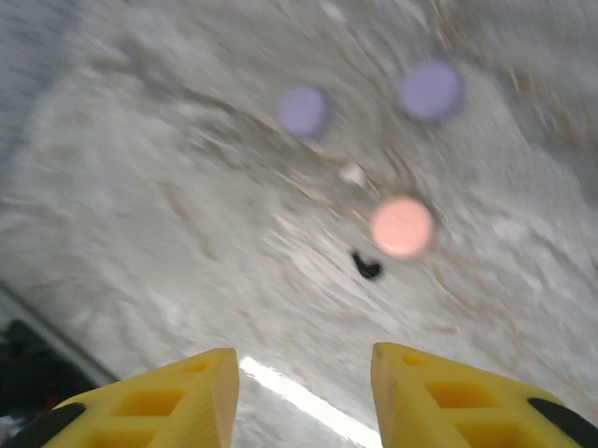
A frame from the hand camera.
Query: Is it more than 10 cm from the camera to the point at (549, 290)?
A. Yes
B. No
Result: A.
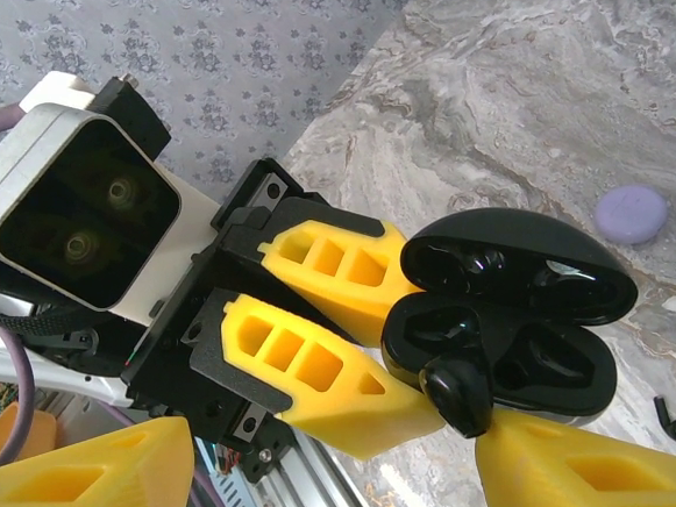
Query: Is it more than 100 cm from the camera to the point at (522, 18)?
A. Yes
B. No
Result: B.
